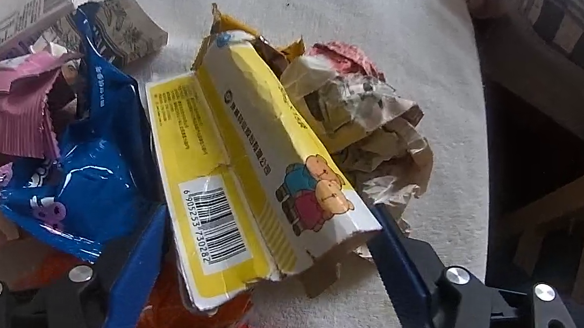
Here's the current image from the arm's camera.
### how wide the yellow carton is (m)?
0.058

